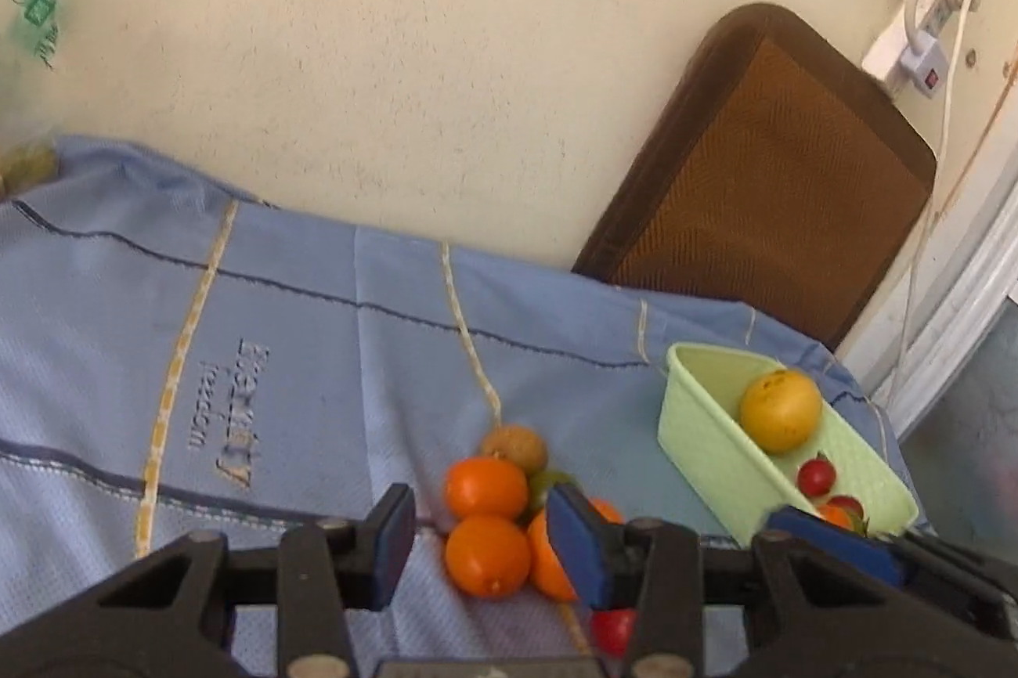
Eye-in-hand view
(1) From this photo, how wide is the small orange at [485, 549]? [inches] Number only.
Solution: 1.2
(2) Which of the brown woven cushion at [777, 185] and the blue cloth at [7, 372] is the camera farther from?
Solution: brown woven cushion
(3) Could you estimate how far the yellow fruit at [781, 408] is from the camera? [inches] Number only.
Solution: 14.1
